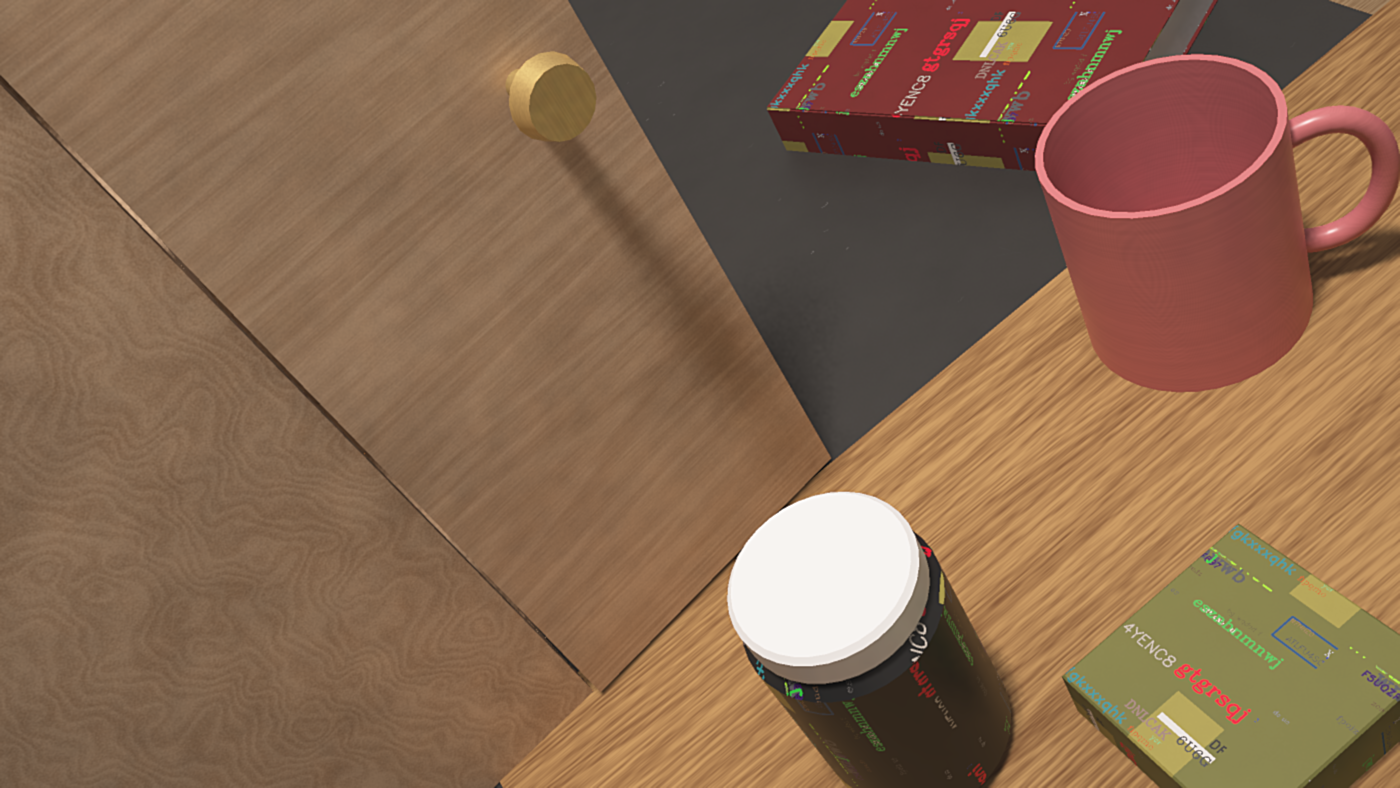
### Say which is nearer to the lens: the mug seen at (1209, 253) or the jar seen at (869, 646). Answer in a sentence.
Between the mug seen at (1209, 253) and the jar seen at (869, 646), the lens is nearest to the jar.

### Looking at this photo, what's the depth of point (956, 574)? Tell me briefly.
The distance between the lens and point (956, 574) is 20.3 inches.

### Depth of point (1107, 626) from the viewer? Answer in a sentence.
By my estimate, point (1107, 626) is 18.7 inches from the camera.

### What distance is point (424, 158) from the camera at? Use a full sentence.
The distance from the camera to point (424, 158) comes out to 16.0 inches.

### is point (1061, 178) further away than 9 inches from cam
yes

